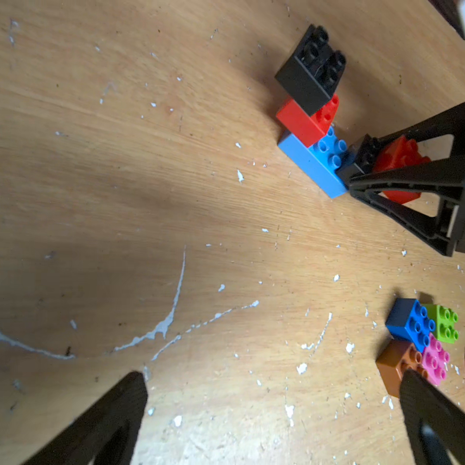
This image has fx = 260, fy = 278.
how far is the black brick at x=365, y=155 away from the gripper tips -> approx. 6.5 in
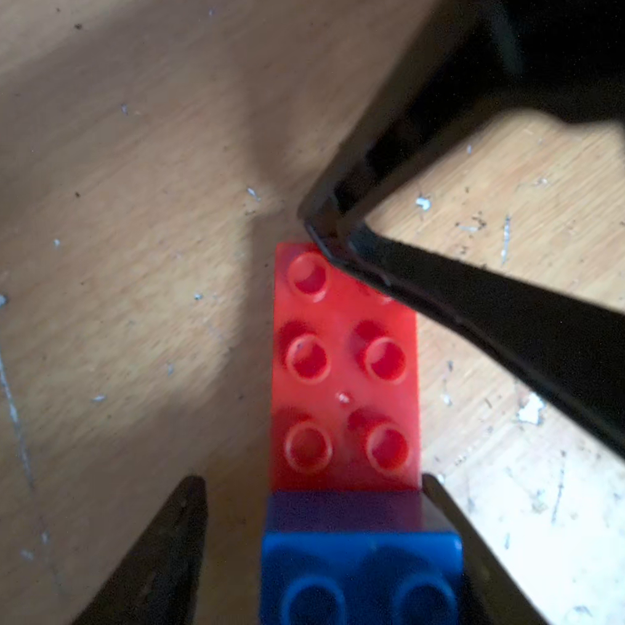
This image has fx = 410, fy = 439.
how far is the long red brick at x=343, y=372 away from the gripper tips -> approx. 1.2 in
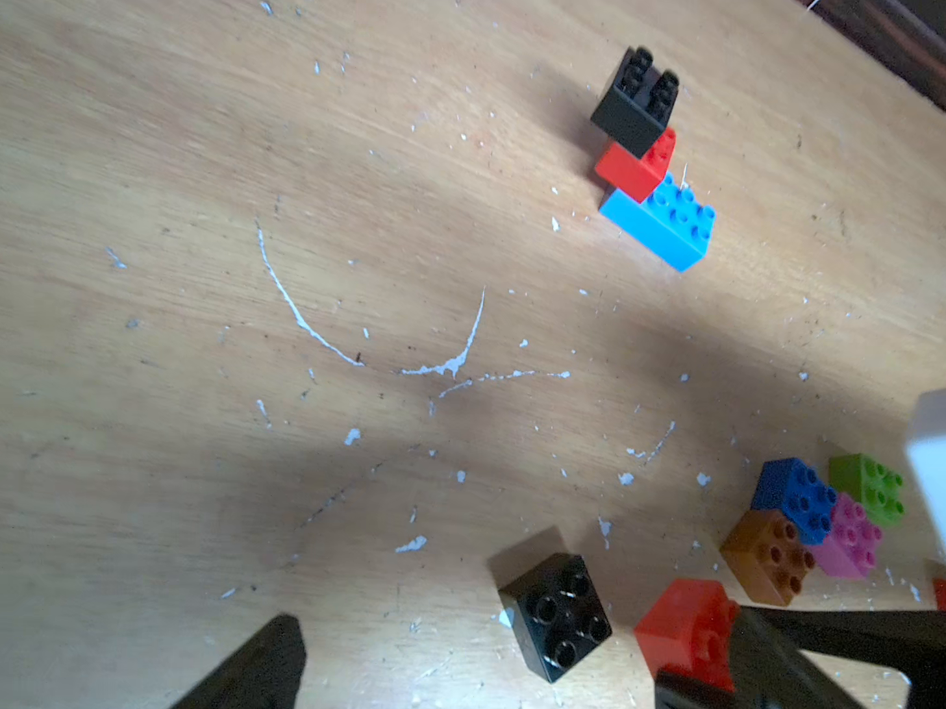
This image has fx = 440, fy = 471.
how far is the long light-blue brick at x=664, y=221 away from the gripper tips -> approx. 8.8 in
